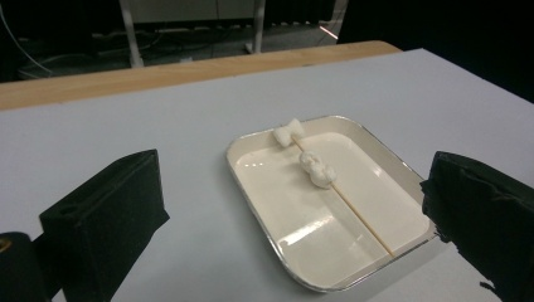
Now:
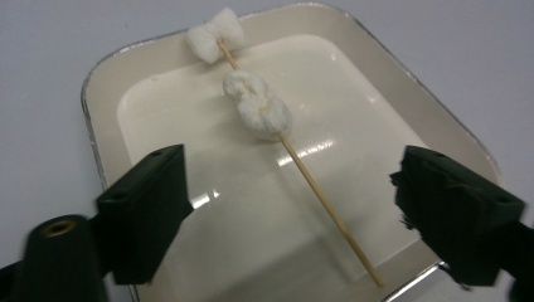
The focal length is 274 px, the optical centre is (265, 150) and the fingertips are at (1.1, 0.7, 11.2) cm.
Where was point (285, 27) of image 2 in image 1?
[323, 128]
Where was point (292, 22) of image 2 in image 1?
[327, 125]
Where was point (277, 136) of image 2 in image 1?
[330, 184]
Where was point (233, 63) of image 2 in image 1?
[300, 147]
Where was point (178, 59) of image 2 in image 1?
[264, 144]
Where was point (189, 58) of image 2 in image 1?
[271, 143]
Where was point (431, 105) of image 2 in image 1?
[409, 172]
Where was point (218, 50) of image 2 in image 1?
[290, 140]
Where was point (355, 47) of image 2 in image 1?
[363, 141]
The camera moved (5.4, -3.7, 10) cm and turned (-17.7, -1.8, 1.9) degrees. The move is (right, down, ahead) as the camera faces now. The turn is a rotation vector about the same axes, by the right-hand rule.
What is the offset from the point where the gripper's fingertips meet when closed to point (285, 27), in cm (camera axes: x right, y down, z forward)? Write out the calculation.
Match in image 1: (323, 128)
Lens distortion: small
Corrected for the turn = (323, 128) rotated by (17.7, 1.8, -1.9) degrees = (335, 35)
Shift in x = 335 − 285 = 50 px
Pixels from centre = 335 − 265 = 70 px
Depth = (focal length × move right − pixels from centre × move ahead) ÷ shift = (274 × 5.4 − 70 × 10) ÷ 50 = (1479.6 − 700) ÷ 50 = 779.6 ÷ 50 = 15.6 cm
Right of the camera = (x − centre x) × depth ÷ focal length = (285 − 265) × 15.6 ÷ 274 = 1.1 cm
Down from the camera = (y − centre y) × depth ÷ focal length = (27 − 150) × 15.6 ÷ 274 = -7.0 cm
Offset = (right, down, depth) − fingertips = (1.1, -7.0, 15.6) − (1.1, 0.7, 11.2) = (0.0, -7.7, 4.4) cm
Between the fingers? no
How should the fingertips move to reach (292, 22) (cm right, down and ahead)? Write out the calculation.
Match in image 1: (327, 125)
Lens distortion: small
Corrected for the turn = (327, 125) rotated by (17.7, 1.8, -1.9) degrees = (339, 31)
Shift in x = 339 − 292 = 47 px
Pixels from centre = 339 − 265 = 74 px
Depth = (focal length × move right − pixels from centre × move ahead) ÷ shift = (274 × 5.4 − 74 × 10) ÷ 47 = (1479.6 − 740) ÷ 47 = 739.6 ÷ 47 = 15.7 cm
Right of the camera = (x − centre x) × depth ÷ focal length = (292 − 265) × 15.7 ÷ 274 = 1.5 cm
Down from the camera = (y − centre y) × depth ÷ focal length = (22 − 150) × 15.7 ÷ 274 = -7.3 cm
Offset = (right, down, depth) − fingertips = (1.5, -7.3, 15.7) − (1.1, 0.7, 11.2) = (0.4, -8.0, 4.5) cm
Between the fingers? no
